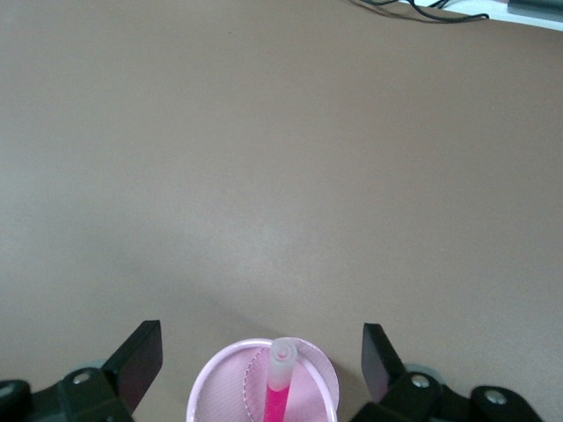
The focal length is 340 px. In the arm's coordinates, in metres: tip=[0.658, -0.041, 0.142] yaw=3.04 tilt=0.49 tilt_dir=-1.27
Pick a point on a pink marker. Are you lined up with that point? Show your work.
Pink marker: at (282, 352)
Going straight down, the gripper lands at: (274, 343)
Offset right in the image ≈ 0.004 m
Offset up in the image ≈ -0.005 m
Image right, in the arm's axes = (cos(yaw), sin(yaw)) = (cos(3.04), sin(3.04)) = (-0.995, 0.101)
Image up, in the arm's axes = (-sin(yaw), cos(yaw)) = (-0.101, -0.995)
Move = offset right * image right + offset up * image up = 0.004 * (-0.995, 0.101) + (-0.005) * (-0.101, -0.995) = (-0.003, 0.005) m
Goal = tip + move = (0.658, -0.041) + (-0.003, 0.005) = (0.655, -0.036) m
Length of the move = sqrt((-0.003)^2 + 0.005^2) = 0.006 m
Lined up (within 0.02 m)? 0.006 < 0.02, so yes
